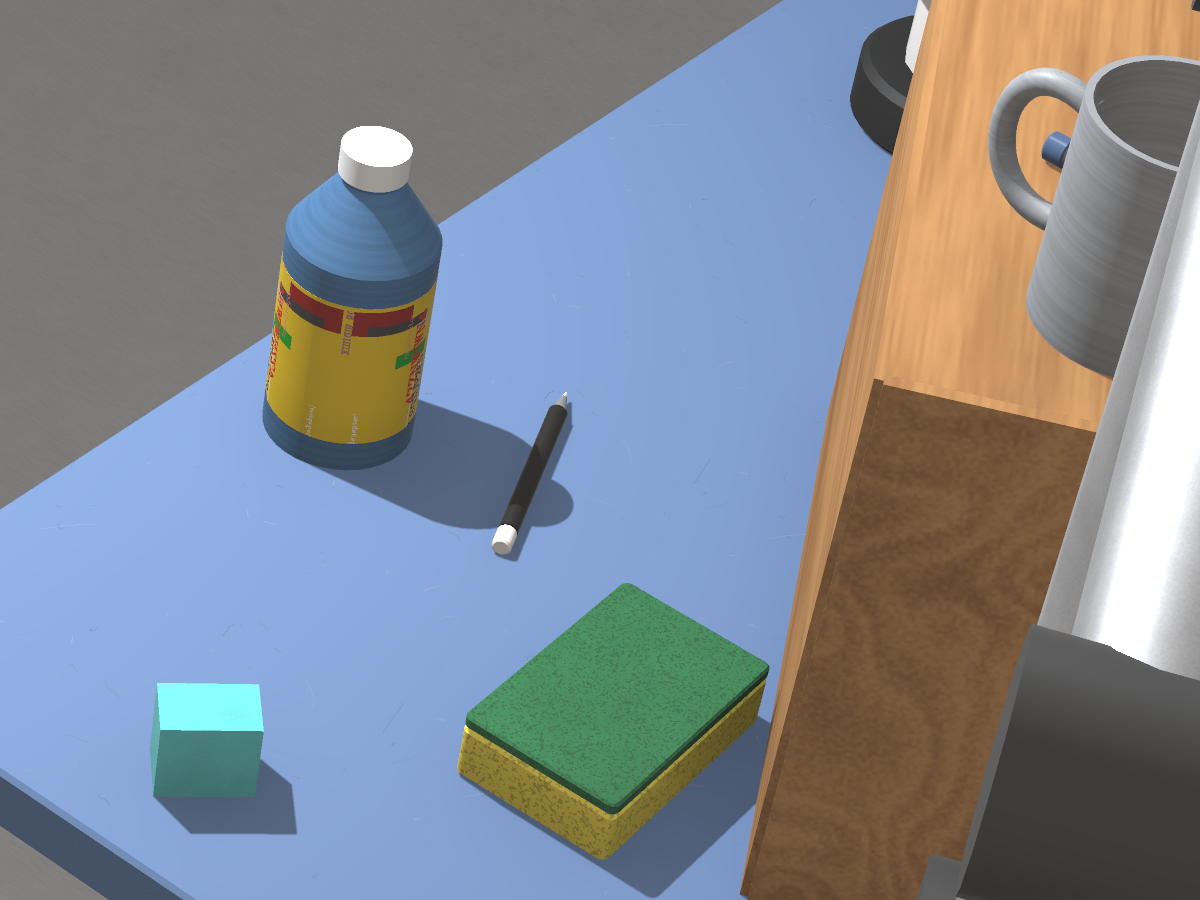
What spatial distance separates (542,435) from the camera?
157.2 centimetres

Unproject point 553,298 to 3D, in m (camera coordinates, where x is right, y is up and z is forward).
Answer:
(-0.022, 0.071, 1.667)

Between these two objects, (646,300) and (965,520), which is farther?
(646,300)

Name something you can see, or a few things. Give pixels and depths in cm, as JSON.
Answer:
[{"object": "sponge", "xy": [612, 719], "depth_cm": 140.1}, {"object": "pen", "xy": [530, 477], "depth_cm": 154.7}]

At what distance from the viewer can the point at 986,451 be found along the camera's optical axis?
4.037 ft

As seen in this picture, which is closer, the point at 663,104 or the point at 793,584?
the point at 793,584

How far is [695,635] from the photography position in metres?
1.448

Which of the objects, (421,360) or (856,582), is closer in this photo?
(856,582)

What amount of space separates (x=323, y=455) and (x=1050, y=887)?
2.518ft

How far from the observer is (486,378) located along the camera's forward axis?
5.288ft

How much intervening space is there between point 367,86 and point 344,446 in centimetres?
181.9

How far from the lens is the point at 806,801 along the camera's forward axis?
4.407ft

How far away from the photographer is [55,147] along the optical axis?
3.165m

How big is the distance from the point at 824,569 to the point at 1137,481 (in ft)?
1.360

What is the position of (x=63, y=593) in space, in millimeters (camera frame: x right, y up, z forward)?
(-220, -59, 1456)

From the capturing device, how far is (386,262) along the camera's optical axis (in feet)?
4.863

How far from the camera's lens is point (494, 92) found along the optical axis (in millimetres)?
3346

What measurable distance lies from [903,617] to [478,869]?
20.7 centimetres
